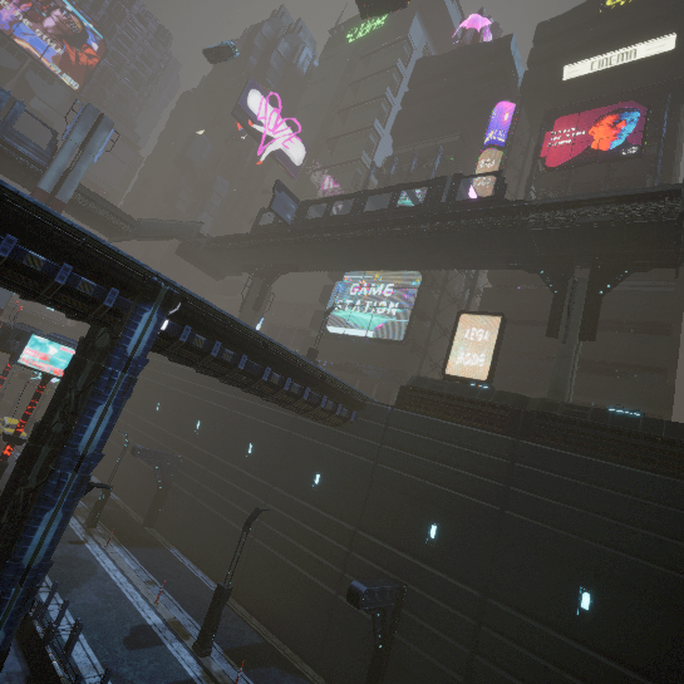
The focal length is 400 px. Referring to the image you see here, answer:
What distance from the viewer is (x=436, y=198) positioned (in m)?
25.5

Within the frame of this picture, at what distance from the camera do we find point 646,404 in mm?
24330

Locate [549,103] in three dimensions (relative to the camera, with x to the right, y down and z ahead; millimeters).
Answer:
(19808, -23048, 39011)

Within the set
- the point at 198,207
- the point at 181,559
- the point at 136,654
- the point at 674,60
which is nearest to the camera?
the point at 136,654

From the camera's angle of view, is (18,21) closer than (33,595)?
No

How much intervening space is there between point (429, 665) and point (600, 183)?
34020 mm

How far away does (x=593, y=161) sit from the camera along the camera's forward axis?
98.4ft

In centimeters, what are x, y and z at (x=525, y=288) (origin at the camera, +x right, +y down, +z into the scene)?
(1429, -433, 3235)

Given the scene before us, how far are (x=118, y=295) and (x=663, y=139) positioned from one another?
1397 inches

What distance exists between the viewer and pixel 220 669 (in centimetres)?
1554

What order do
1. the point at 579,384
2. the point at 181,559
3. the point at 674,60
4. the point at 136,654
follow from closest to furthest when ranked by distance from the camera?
the point at 136,654
the point at 181,559
the point at 579,384
the point at 674,60

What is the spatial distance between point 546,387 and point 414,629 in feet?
57.1

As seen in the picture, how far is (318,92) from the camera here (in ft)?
232

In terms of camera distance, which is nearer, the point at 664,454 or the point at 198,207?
the point at 664,454

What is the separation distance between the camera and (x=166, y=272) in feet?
230

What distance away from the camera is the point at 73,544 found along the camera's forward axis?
20651mm

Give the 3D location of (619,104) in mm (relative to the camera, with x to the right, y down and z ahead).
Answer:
(20634, -17818, 30630)

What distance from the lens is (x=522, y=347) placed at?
29346mm

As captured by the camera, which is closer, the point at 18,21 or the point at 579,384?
the point at 579,384

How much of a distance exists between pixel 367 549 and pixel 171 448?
1764cm

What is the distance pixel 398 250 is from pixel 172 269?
53576mm

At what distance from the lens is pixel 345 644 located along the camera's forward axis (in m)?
17.9

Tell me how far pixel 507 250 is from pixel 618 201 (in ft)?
19.6
